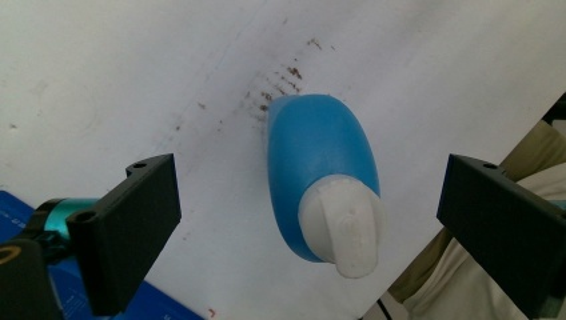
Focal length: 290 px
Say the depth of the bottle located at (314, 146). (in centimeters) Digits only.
12.5
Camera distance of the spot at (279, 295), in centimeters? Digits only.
31.7
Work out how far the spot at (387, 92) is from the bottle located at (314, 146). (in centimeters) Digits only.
19.6
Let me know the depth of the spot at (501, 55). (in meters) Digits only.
0.292
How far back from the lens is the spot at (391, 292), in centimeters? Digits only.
48.3
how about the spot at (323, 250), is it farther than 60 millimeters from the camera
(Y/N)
Y.
